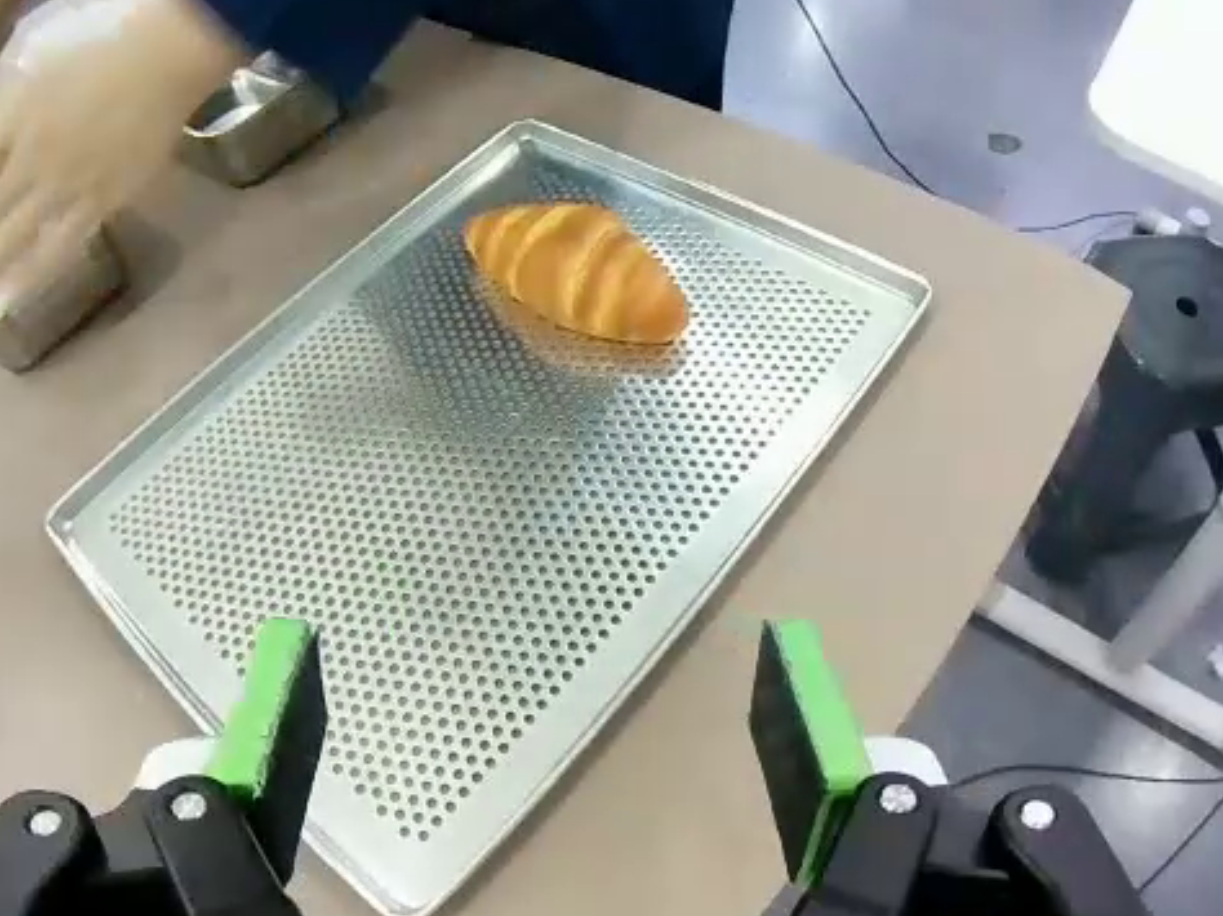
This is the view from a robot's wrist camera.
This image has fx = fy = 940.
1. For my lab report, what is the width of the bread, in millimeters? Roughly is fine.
67 mm
